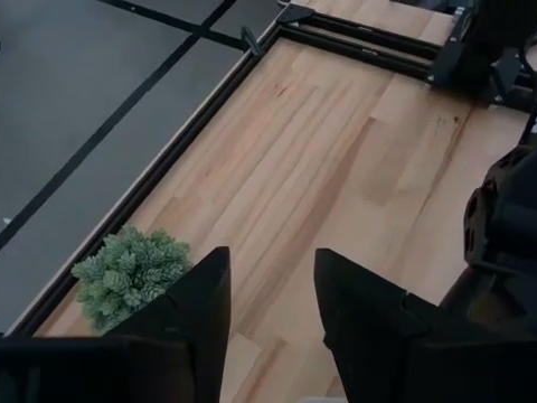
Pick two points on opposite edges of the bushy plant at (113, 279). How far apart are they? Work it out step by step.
True span ≈ 13.4 cm
Endpoints: (81, 302), (173, 238)
Span in the image = √((173 - 81)² + (302 - 238)²) = 112 px
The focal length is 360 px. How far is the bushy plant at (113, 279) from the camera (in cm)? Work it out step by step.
Distance = focal length · true span / span in the image = 360 · 13.4 / 112 = 43.1 cm
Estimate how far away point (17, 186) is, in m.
1.793
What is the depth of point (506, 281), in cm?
24.2
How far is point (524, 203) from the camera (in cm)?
24.9
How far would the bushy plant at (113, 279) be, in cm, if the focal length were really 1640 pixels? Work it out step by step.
Distance = focal length · true span / span in the image = 1640 · 13.4 / 112 = 196.2 cm
